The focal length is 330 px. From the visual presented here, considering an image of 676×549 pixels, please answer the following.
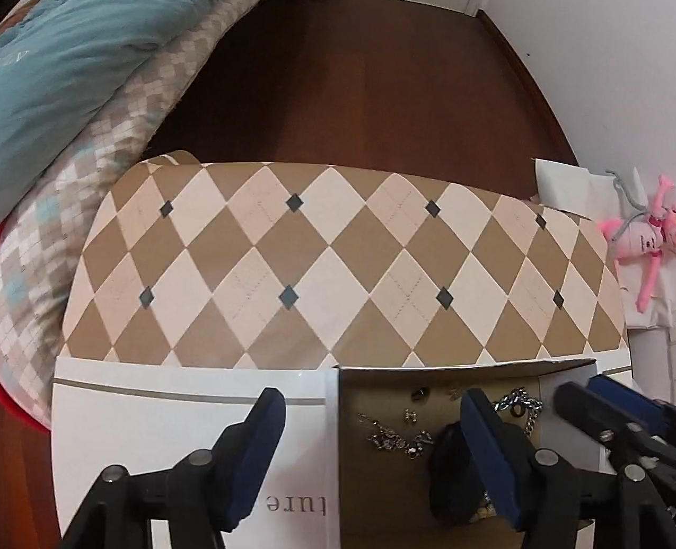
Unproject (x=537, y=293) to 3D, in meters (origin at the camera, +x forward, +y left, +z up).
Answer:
(0.255, -0.181, -0.014)

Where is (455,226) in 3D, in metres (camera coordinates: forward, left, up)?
(0.275, -0.103, 0.044)

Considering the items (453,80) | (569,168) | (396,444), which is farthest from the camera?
(453,80)

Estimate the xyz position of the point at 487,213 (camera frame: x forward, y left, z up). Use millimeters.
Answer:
(283, -140, 61)

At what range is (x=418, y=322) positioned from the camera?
23.9 cm

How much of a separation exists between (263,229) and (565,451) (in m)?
0.298

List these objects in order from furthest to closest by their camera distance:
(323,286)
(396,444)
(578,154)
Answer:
(578,154) > (323,286) > (396,444)

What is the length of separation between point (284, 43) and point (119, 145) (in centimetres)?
117.8

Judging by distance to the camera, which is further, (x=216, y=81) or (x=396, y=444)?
(x=216, y=81)

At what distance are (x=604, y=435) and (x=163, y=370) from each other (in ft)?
0.909

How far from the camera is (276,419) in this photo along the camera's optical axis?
0.341 feet

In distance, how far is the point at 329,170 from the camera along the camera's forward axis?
28.8cm

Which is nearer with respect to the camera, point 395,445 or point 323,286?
point 395,445

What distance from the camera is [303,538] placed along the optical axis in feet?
0.567

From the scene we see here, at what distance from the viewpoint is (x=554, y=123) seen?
0.973 metres

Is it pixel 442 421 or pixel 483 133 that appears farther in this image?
pixel 483 133

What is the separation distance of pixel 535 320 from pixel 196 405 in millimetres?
286

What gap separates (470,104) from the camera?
41.61 inches

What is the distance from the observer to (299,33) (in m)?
1.188

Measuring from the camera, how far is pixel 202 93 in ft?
3.232

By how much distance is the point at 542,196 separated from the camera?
0.663 m

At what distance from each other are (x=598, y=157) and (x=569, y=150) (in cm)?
16.4

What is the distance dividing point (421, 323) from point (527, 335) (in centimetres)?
9.9
